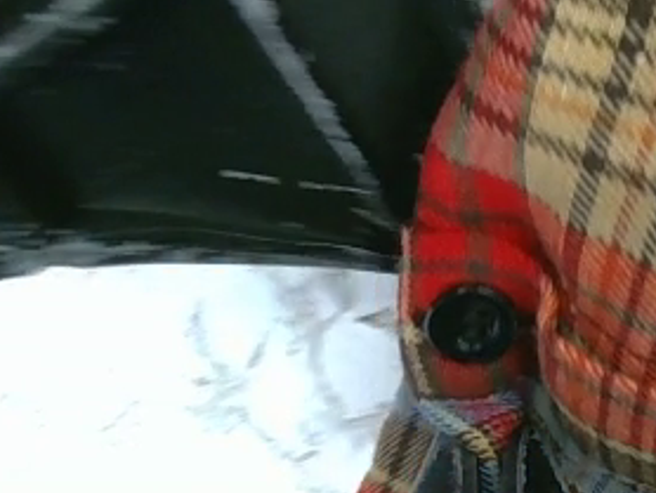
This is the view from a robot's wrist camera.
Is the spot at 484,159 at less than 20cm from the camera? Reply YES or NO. YES.
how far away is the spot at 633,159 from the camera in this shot 11.8cm.
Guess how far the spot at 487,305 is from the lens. 13.2cm.
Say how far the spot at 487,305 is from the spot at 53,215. 5.8cm.
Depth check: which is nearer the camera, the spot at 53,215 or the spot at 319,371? The spot at 53,215.
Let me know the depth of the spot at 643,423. 12.9cm.
